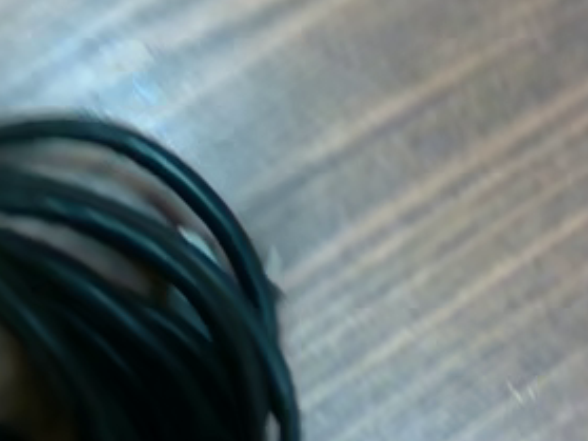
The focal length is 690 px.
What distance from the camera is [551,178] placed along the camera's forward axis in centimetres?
14.3

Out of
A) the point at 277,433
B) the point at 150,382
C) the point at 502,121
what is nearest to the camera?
the point at 150,382

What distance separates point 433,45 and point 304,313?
5.6 centimetres

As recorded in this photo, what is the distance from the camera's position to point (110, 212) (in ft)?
0.348

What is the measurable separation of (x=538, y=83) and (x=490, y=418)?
0.065 m

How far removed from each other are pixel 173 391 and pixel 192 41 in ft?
0.210

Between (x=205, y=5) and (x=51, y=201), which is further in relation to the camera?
(x=205, y=5)

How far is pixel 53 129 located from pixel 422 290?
74 mm

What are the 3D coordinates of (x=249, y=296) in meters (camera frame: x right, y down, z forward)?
(-0.008, 0.013, 0.114)

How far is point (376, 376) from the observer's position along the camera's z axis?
13.1cm

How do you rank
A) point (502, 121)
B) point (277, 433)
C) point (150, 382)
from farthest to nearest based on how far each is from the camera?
point (502, 121) → point (277, 433) → point (150, 382)

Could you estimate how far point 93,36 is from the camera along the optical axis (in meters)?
0.122

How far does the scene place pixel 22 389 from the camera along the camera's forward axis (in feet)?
0.373

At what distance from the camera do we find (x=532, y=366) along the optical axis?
13.9 cm

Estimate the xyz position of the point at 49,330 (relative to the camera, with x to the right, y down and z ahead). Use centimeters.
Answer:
(-3.3, 1.5, 8.8)

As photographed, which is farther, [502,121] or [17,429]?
[502,121]

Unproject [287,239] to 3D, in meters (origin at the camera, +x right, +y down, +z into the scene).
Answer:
(-0.002, 0.004, 0.129)

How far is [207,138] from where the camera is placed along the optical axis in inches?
4.97

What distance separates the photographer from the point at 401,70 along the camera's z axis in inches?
5.38

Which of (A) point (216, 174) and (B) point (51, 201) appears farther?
(A) point (216, 174)

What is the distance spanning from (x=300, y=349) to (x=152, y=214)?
37mm

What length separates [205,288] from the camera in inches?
4.16

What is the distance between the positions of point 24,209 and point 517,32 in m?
0.099
